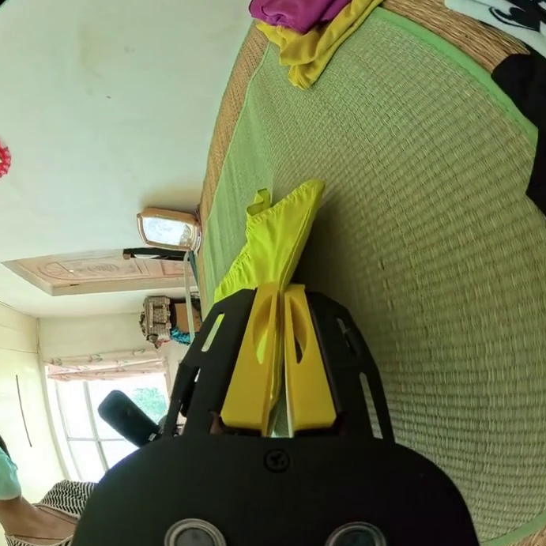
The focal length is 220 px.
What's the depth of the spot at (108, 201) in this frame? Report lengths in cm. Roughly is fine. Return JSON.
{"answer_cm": 111}
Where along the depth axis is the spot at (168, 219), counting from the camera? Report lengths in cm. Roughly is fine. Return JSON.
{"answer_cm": 131}
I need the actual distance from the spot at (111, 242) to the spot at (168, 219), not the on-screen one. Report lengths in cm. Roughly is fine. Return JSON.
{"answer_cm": 70}
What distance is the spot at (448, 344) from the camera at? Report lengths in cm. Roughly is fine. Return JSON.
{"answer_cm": 12}
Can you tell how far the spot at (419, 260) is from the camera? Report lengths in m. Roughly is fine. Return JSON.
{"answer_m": 0.14}
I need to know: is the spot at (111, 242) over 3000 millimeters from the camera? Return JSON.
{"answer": false}
